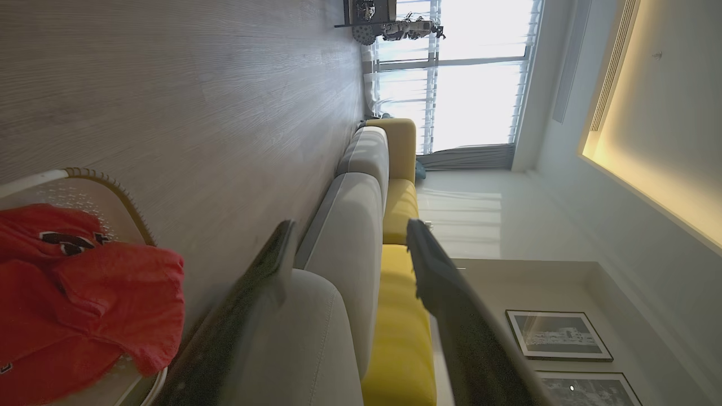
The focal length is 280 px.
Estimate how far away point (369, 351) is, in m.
1.193
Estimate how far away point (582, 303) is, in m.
2.379
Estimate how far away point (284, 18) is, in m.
1.156
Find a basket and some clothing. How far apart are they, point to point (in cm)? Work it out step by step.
Basket: at (102, 192), depth ~ 31.4 cm
Clothing: at (85, 294), depth ~ 29.2 cm
Offset across the image ~ 11.3 cm
Depth offset = 31.4 - 29.2 = 2.2 cm
Total distance = sqrt(offset across the image**2 + depth offset**2) = sqrt(11.3**2 + 2.2**2) = 11.5 cm
